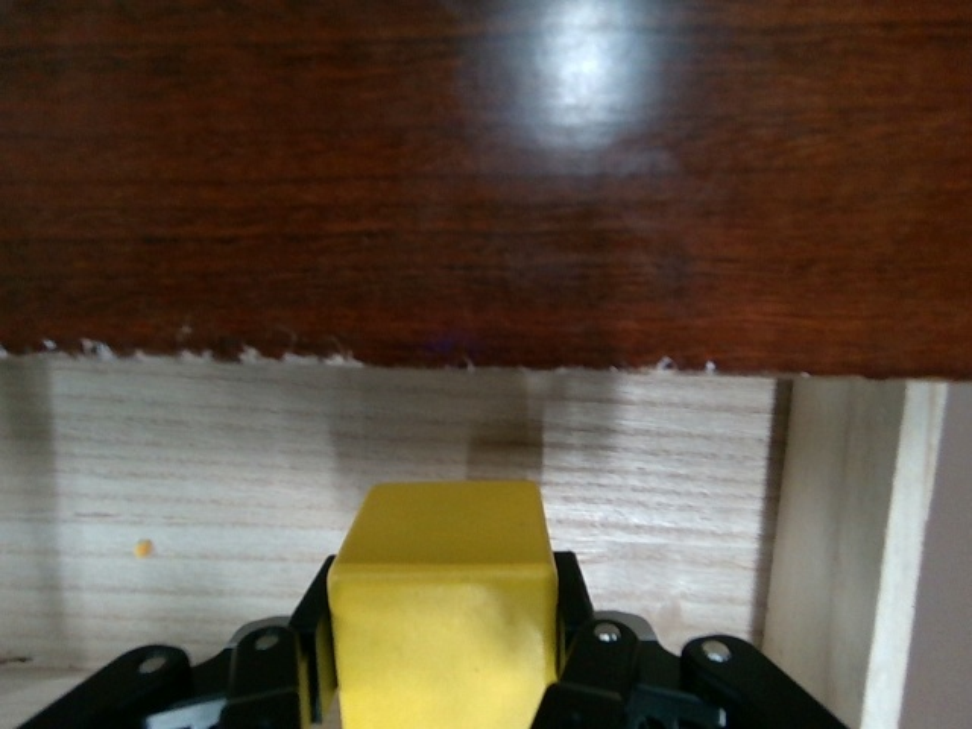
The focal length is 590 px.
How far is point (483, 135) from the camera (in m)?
0.095
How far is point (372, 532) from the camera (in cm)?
14.1
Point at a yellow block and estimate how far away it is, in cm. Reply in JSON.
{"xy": [444, 573], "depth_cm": 12.5}
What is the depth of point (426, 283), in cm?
9.8
